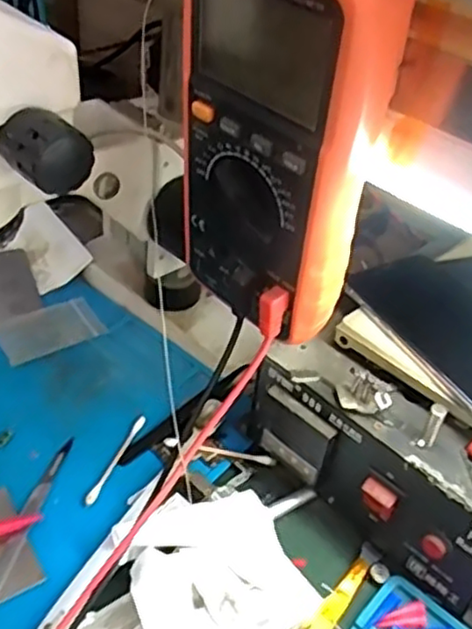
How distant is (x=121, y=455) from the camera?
1.430 feet

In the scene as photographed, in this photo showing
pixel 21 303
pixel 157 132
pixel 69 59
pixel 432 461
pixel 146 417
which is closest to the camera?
pixel 69 59

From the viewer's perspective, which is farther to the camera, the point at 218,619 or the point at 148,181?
the point at 148,181

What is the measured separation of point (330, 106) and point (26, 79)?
5.39 inches

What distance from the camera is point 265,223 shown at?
300 millimetres

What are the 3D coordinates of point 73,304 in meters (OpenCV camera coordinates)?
(-0.127, -0.008, 0.535)

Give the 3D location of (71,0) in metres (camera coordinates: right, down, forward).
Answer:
(-0.220, -0.419, 0.885)

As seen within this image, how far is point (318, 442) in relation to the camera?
15.47 inches

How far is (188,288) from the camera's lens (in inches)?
20.30

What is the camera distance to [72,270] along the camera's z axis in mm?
554

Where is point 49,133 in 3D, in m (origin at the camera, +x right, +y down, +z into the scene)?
(-0.081, -0.078, 0.291)

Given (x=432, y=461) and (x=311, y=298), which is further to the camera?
(x=432, y=461)

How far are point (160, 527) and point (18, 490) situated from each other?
0.092 metres

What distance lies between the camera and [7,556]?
38.0 centimetres

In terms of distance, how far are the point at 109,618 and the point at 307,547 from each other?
0.118 meters

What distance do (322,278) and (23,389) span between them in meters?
0.257

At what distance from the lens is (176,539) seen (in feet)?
1.254

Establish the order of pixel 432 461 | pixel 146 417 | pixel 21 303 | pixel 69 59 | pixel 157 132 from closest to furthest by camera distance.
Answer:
pixel 69 59
pixel 432 461
pixel 157 132
pixel 146 417
pixel 21 303

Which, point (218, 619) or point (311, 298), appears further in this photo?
point (218, 619)

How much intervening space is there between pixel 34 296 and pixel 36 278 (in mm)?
22

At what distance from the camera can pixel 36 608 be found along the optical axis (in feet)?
1.185

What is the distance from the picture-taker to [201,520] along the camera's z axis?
394mm

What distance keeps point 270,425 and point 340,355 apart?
0.201ft
